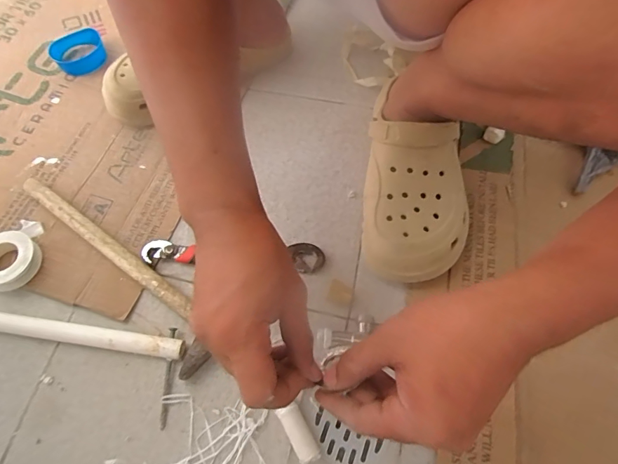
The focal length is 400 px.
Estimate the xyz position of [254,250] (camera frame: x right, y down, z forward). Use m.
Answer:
(-0.036, 0.012, 0.265)

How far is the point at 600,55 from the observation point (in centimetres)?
16.3

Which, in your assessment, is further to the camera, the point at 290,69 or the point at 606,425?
the point at 290,69

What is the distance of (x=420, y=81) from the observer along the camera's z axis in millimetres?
419

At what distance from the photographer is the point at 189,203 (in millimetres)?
279

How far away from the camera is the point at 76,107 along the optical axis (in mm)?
556

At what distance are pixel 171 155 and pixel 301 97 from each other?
34.2 centimetres

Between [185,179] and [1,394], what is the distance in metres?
0.33

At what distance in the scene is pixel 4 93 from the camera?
21.60 inches

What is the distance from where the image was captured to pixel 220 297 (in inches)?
9.82

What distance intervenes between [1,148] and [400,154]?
52.0 centimetres

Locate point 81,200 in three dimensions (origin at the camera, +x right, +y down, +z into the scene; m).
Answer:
(-0.287, -0.040, 0.490)

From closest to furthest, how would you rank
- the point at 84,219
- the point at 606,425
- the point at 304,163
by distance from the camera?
the point at 606,425 → the point at 84,219 → the point at 304,163

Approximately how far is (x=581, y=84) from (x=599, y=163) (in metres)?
0.41

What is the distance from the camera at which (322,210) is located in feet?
1.65

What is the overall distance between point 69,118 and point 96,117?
0.04 m

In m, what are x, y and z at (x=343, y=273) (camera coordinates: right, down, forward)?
(0.039, 0.047, 0.465)

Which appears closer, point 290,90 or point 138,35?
point 138,35

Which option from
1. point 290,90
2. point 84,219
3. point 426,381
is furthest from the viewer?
point 290,90

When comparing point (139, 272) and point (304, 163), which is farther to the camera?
point (304, 163)

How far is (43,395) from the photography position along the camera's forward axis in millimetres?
399

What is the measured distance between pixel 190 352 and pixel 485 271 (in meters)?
0.33

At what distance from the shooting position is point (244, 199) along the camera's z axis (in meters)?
0.28
